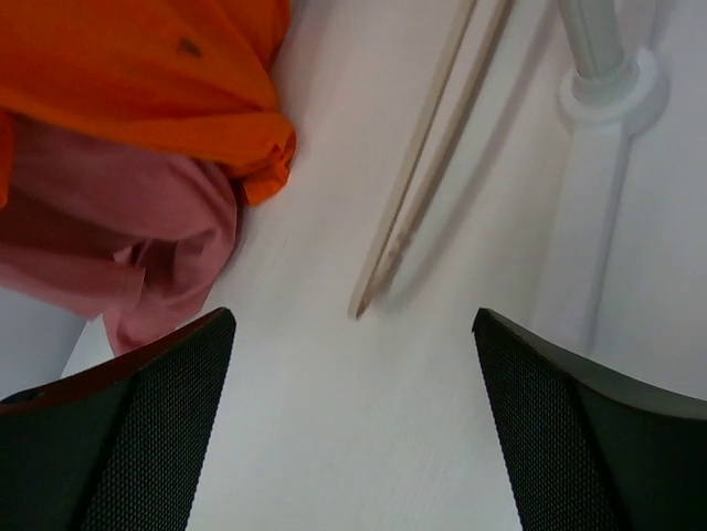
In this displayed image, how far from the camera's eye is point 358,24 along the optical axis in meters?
0.472

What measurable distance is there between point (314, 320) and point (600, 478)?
31.4 cm

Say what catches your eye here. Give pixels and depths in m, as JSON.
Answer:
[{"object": "orange t-shirt", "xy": [144, 76], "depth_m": 0.334}]

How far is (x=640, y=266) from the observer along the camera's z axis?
25.2cm

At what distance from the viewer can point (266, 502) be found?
351mm

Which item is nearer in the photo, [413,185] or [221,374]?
[221,374]

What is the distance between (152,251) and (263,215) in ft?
0.385

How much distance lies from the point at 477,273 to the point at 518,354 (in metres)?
0.197

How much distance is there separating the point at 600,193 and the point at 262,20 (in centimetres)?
37.7

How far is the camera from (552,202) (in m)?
0.292

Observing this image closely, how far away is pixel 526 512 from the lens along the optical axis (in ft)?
0.366

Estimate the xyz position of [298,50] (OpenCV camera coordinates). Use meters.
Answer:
(-0.073, -0.265, 0.523)

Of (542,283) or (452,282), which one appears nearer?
(542,283)

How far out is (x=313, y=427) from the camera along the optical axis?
1.140 ft

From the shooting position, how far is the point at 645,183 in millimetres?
264

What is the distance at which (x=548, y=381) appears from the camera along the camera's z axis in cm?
9.9

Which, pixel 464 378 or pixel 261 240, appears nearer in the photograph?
pixel 464 378

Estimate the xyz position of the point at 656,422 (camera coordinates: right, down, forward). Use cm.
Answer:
(4.4, 2.3, 6.3)
